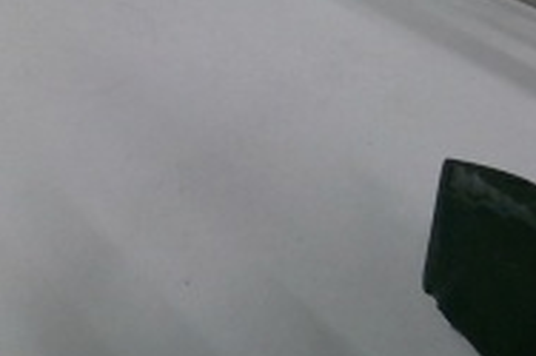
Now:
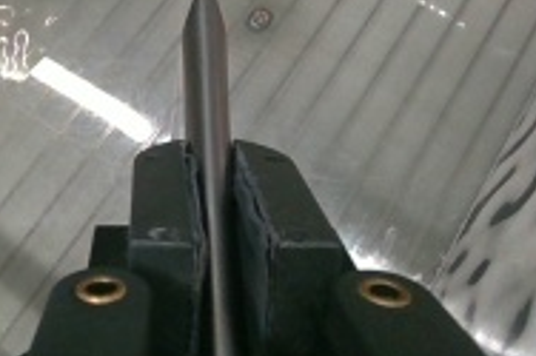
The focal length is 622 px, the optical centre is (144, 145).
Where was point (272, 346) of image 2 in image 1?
on the gripper
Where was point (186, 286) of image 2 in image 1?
on the gripper
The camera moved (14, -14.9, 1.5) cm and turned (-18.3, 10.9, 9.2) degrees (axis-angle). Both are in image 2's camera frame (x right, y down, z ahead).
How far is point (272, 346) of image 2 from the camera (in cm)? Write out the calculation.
Same point in image 1: it moves with the camera, so can't triangulate
Depth by eye ≈ 7.5 cm
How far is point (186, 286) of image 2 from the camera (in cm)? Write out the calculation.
Same point in image 1: it moves with the camera, so can't triangulate
Depth by eye ≈ 7.5 cm
